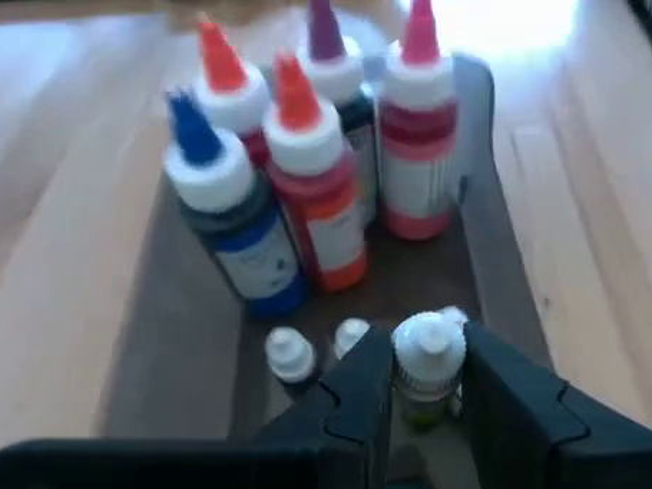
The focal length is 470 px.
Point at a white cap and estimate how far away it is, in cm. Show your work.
Position in the image: (212, 187)
Opposite edges: (174, 187), (246, 158)
Apparent size = sqrt((246 - 174)^2 + (187 - 158)^2) = 78 px
Actual size ≈ 2.6 cm
Depth = focal length * actual size / apparent size = 470 * 2.6 / 78 = 15.7 cm
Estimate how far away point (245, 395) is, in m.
0.213
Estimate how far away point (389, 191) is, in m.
0.230
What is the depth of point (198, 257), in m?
0.262
